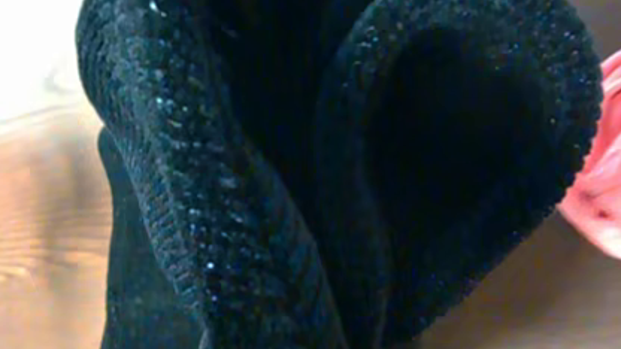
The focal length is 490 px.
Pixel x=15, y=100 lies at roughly 68.1 centimeters from the camera.
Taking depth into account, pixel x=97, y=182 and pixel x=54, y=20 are 27.4 centimeters apart.
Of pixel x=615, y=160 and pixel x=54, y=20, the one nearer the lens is pixel x=615, y=160.
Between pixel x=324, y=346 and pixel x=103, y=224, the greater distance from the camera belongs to pixel x=103, y=224.
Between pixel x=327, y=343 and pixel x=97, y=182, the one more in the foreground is pixel x=327, y=343.
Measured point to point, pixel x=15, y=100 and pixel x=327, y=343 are 75.5 centimeters apart.
